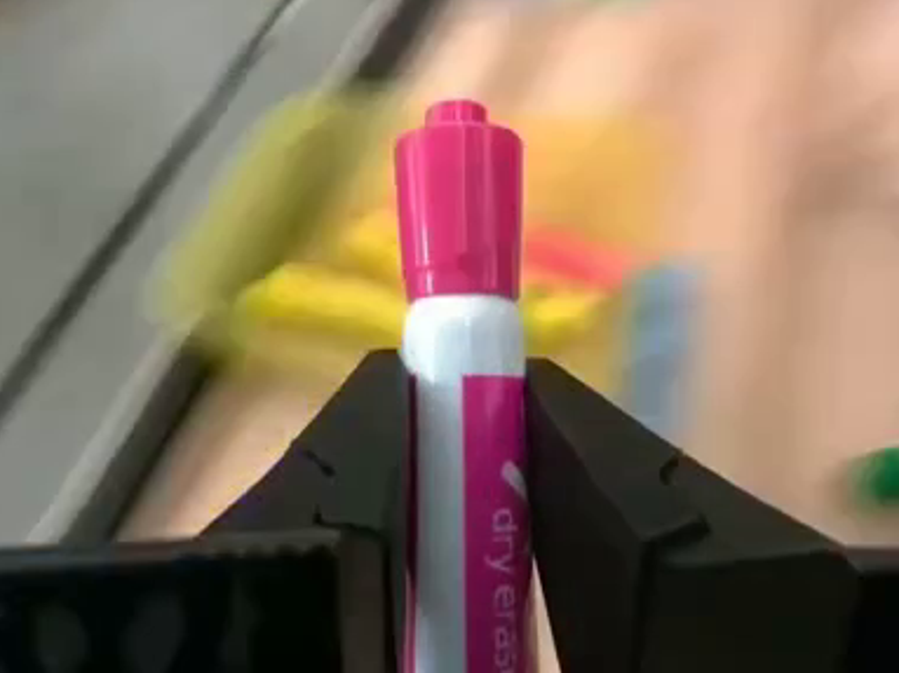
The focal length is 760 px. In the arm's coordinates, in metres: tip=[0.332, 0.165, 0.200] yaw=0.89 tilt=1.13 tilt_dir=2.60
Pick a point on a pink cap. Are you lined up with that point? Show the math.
Pink cap: at (461, 207)
Spot straight below the gripper: (473, 390)
Offset right in the image ≈ 0.005 m
Offset up in the image ≈ 0.009 m
Image right, in the arm's axes = (cos(yaw), sin(yaw)) = (cos(0.89), sin(0.89)) = (0.629, 0.777)
Image up, in the arm's axes = (-sin(yaw), cos(yaw)) = (-0.777, 0.629)
Move = offset right × image right + offset up × image up = 0.005 × (0.629, 0.777) + 0.009 × (-0.777, 0.629) = (-0.004, 0.010) m
Goal = tip + move = (0.332, 0.165) + (-0.004, 0.010) = (0.328, 0.175) m
Distance to move = √((-0.004)² + 0.010²) = 0.011 m
Lined up (within 0.02 m)? 0.011 < 0.02, so yes
